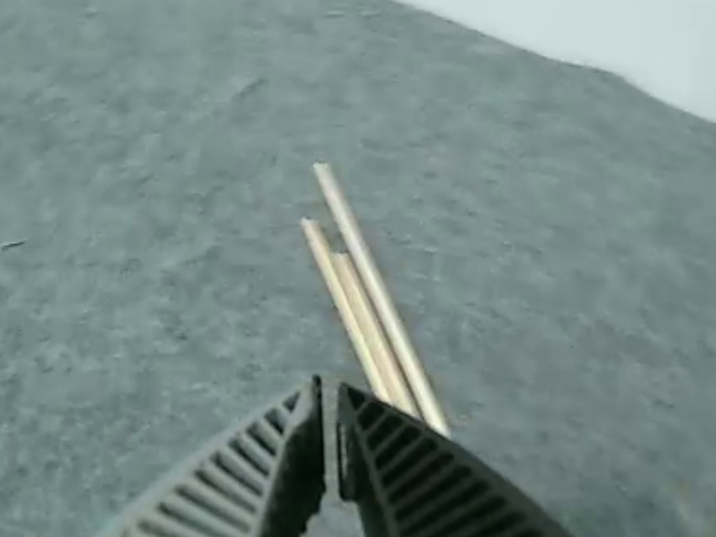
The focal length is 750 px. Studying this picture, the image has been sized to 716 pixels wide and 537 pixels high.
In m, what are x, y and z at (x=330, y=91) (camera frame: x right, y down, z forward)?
(-0.014, -0.093, 0.398)

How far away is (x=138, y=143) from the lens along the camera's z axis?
0.366 meters

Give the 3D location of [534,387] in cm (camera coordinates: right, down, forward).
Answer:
(7.2, 4.9, 30.4)

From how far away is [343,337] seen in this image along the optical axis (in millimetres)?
311

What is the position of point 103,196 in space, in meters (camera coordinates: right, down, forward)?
(-0.115, -0.033, 0.346)

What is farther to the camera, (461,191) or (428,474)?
(461,191)

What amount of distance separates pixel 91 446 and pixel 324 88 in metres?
0.215

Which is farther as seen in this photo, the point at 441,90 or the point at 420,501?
the point at 441,90

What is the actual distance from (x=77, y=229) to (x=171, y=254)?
4.3 centimetres

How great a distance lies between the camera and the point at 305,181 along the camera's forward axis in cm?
36.0

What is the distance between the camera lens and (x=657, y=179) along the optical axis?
14.82 inches

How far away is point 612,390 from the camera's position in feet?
1.001

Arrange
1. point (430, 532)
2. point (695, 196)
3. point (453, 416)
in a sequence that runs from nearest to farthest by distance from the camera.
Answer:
point (430, 532) → point (453, 416) → point (695, 196)

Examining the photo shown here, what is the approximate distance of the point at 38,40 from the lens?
401mm

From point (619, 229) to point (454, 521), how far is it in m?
0.291

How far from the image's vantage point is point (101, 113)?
0.376 metres

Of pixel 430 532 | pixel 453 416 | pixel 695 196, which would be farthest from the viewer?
pixel 695 196

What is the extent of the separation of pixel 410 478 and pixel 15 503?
0.705 feet

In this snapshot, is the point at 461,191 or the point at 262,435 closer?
the point at 262,435

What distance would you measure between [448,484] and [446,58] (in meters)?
0.353

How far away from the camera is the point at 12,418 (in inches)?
11.20

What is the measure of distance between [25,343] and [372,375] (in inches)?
5.37

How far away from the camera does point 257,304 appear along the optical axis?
317mm
